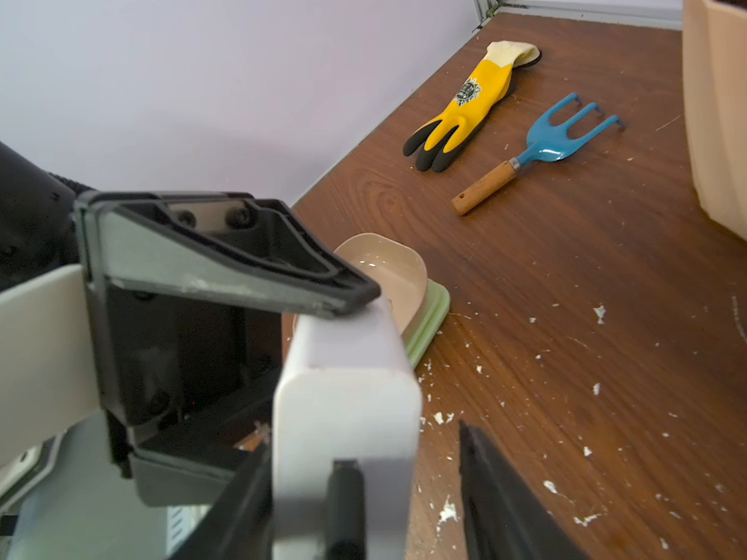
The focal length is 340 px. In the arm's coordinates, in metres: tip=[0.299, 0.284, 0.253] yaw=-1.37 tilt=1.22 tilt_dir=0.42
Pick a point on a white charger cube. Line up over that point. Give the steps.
White charger cube: pixel (344, 404)
Where the gripper would land: (365, 452)
Offset right in the picture ≈ 0.016 m, ignoring height (the point only appears left of the landing spot because of the viewpoint)
Offset up in the picture ≈ 0.000 m
Picture right, in the arm's axes = (cos(yaw), sin(yaw)) = (cos(-1.37), sin(-1.37)) = (0.199, -0.980)
Picture up, in the arm's axes = (-sin(yaw), cos(yaw)) = (0.980, 0.199)
Move = offset right × picture right + offset up × picture up = 0.016 × (0.199, -0.980) + 0.000 × (0.980, 0.199) = (0.003, -0.016) m
New position = tip + move = (0.299, 0.284) + (0.003, -0.016) = (0.302, 0.268) m
Distance to move = √(0.003² + (-0.016)²) = 0.016 m
Lined up before the move (within 0.02 m)? 0.016 < 0.02, so yes
